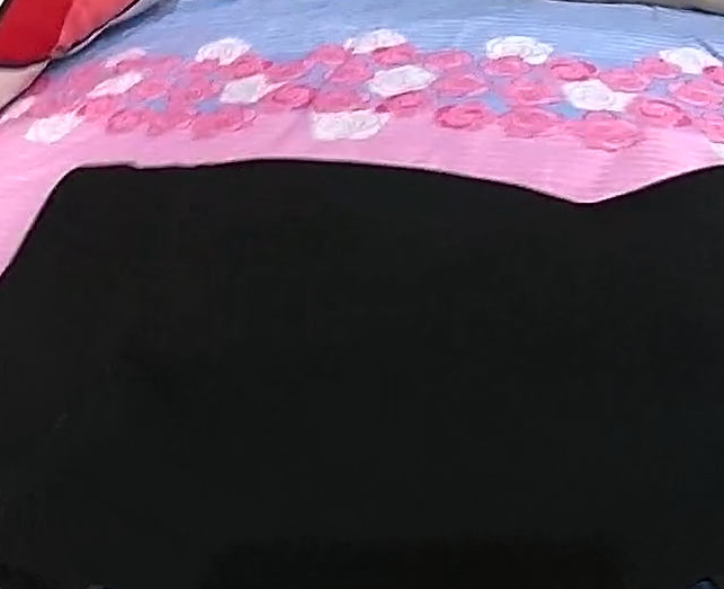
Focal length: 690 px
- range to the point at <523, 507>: 15 centimeters
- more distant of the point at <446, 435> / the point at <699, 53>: The point at <699, 53>
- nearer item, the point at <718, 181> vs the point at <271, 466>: The point at <271, 466>
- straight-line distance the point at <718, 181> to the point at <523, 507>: 15 centimeters
